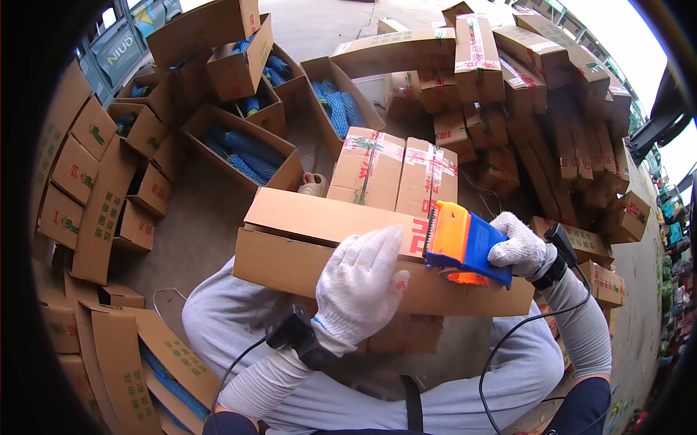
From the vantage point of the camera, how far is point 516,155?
2.515ft

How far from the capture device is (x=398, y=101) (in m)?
0.863

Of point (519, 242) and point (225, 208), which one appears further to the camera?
point (225, 208)

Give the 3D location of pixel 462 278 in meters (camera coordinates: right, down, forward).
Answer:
(0.139, 0.083, 0.298)

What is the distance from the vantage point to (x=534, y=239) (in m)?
0.228

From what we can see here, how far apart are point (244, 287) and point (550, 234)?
0.582 meters

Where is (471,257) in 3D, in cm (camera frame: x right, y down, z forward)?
(10.5, 3.6, 20.7)

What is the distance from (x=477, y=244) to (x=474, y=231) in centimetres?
1.5

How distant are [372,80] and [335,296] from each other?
116.3cm

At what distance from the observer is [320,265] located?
291 millimetres

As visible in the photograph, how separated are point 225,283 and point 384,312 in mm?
349

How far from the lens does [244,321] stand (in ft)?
1.267

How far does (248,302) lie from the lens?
41.0 cm

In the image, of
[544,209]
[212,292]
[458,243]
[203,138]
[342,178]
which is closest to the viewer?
[458,243]

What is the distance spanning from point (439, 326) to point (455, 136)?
0.662 meters

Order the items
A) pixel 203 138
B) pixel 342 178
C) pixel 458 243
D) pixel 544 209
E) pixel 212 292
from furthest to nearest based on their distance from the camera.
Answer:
1. pixel 544 209
2. pixel 203 138
3. pixel 342 178
4. pixel 212 292
5. pixel 458 243

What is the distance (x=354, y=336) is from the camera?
0.247m

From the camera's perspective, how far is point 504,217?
0.835 feet

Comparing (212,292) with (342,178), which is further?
(342,178)

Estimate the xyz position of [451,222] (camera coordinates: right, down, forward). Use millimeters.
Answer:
(82, 1, 208)

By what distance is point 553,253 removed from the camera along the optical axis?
0.745 feet

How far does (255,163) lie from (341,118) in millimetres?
342
